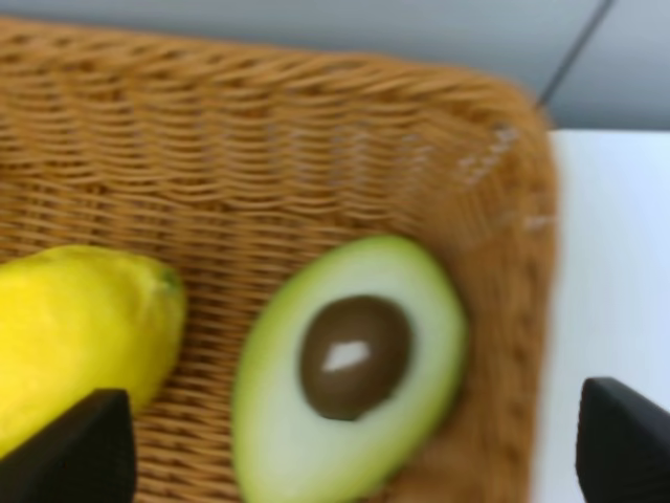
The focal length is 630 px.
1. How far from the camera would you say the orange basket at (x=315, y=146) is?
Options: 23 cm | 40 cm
23 cm
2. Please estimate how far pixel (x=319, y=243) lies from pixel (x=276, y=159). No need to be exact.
4 cm.
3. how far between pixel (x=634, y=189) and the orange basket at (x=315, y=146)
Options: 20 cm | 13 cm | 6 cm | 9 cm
13 cm
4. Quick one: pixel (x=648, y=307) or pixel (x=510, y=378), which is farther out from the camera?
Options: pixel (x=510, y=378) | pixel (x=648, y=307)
pixel (x=648, y=307)
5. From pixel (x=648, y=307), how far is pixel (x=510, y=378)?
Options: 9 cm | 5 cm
9 cm
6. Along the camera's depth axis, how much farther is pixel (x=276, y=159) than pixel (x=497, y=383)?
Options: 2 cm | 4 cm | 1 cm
4 cm
